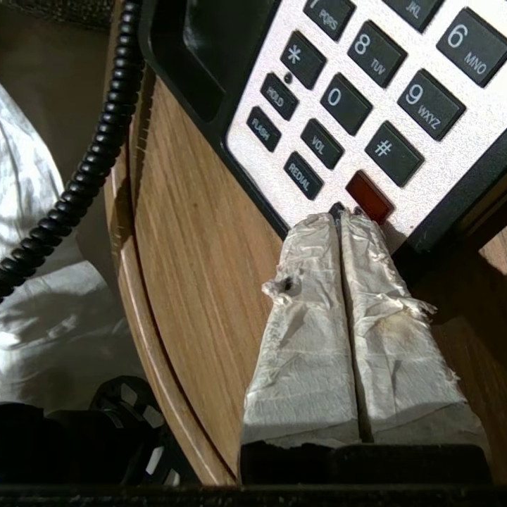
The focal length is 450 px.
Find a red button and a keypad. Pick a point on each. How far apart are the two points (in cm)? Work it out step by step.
Red button: pixel (370, 197), depth ≈ 12.4 cm
Keypad: pixel (379, 91), depth ≈ 11.4 cm
Offset in the image plane ≈ 2.6 cm
Depth offset = 12.4 − 11.4 = 1.0 cm
Total distance = √(offset in the image plane² + depth offset²) = √(2.6² + 1.0²) = 2.8 cm
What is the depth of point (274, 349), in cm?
8.3
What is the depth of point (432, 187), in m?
0.110
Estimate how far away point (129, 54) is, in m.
0.223
